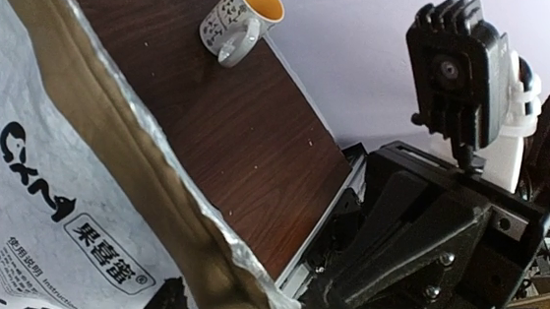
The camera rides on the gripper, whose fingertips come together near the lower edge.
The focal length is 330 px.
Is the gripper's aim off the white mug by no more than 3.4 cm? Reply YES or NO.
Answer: NO
